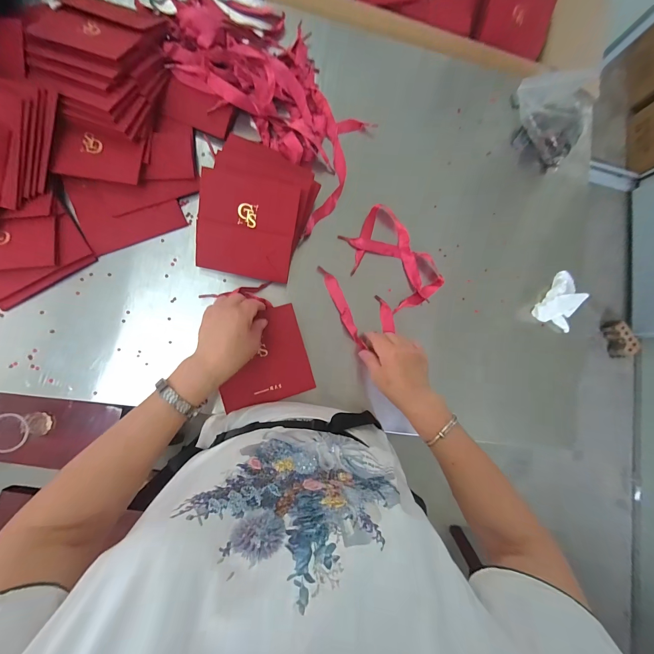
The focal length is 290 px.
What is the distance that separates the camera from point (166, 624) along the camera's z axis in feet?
0.486

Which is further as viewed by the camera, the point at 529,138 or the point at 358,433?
the point at 529,138

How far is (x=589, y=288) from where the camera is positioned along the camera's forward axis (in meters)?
1.442

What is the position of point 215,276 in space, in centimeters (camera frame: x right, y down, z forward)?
(-17.6, -8.0, 45.6)

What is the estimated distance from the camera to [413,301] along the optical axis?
503 millimetres

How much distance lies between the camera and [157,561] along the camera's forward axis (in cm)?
17.2

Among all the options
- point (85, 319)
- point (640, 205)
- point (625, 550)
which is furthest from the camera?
point (640, 205)

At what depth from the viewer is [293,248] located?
0.444 m

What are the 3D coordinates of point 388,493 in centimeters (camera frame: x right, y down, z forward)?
(5.1, 13.7, 23.8)

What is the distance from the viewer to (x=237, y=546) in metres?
0.191

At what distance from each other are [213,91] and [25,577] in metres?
0.604

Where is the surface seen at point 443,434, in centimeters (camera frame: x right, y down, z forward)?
(14.6, 13.5, 36.5)

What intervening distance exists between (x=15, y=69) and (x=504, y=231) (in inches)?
30.97

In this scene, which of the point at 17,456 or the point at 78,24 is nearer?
the point at 78,24

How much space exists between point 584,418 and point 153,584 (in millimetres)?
1964

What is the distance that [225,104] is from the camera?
45.1 centimetres

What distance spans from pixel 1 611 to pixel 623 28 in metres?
1.725

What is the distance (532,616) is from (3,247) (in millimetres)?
716

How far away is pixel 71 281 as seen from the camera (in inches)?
16.71

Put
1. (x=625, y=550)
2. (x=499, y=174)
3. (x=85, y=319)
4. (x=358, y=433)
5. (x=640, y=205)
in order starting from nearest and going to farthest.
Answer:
(x=358, y=433) < (x=85, y=319) < (x=499, y=174) < (x=625, y=550) < (x=640, y=205)

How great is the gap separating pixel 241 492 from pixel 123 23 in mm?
676

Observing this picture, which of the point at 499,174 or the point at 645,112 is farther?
the point at 645,112

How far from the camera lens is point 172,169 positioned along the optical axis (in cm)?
44.4
